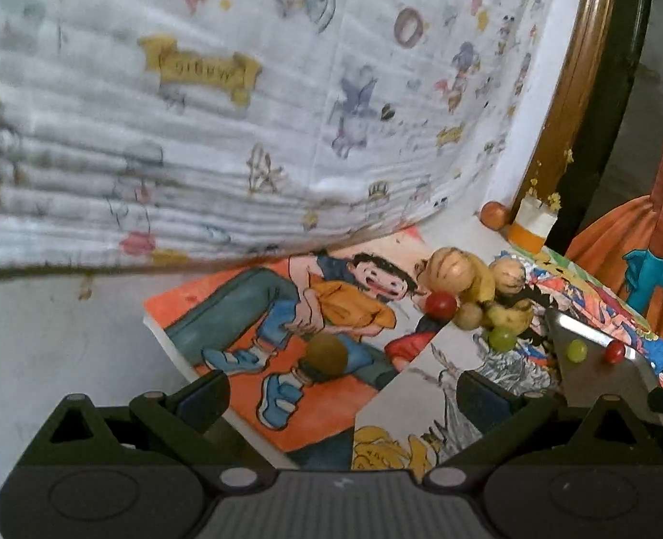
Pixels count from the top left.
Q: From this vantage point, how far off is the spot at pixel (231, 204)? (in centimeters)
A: The depth is 21.5 centimeters.
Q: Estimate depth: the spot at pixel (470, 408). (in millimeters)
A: That's 113 millimeters.
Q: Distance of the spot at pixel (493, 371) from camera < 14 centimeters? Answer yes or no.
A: No.
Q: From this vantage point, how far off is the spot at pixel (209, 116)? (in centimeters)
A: Depth: 17.0 centimeters.
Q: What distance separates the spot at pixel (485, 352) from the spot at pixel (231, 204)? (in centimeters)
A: About 24.6 centimeters.
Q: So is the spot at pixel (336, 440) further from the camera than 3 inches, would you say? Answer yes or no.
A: Yes.
